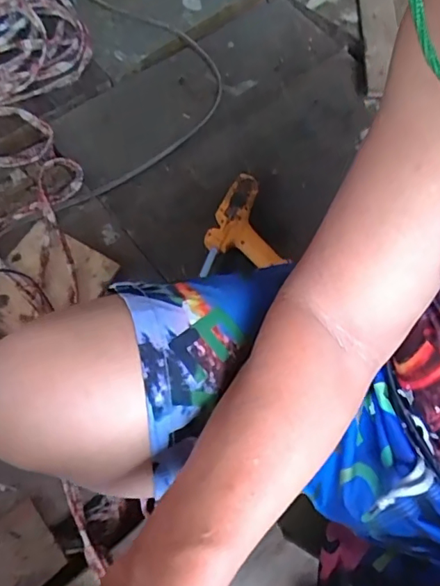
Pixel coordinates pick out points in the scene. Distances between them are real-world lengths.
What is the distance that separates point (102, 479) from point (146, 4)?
100.1 cm

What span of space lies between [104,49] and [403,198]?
855 millimetres

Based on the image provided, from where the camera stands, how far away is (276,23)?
105.5 cm

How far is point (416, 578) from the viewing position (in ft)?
1.245

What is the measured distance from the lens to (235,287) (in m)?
0.413

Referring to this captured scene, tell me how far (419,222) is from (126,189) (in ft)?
2.224

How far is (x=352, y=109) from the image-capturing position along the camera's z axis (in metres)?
0.997

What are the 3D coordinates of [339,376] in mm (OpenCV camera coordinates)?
(77, 53, 332)

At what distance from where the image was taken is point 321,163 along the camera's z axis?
3.093 feet

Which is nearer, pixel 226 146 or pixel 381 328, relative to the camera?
pixel 381 328

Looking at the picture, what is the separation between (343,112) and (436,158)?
801mm

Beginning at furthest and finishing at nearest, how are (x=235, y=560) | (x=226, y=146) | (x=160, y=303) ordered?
(x=226, y=146)
(x=160, y=303)
(x=235, y=560)

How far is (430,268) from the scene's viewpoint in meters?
0.299

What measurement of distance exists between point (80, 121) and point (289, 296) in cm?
74.5

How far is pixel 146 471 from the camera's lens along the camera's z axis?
366mm

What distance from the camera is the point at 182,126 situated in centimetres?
94.8

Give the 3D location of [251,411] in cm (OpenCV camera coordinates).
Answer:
(1.9, 7.2, 31.7)

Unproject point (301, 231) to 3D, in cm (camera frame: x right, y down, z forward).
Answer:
(13.8, -10.5, 86.3)

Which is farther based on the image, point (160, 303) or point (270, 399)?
point (160, 303)

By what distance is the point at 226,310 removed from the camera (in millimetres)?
387

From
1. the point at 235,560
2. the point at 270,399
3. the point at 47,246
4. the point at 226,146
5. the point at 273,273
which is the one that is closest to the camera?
the point at 235,560

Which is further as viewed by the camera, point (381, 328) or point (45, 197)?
point (45, 197)

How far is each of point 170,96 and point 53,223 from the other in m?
0.364
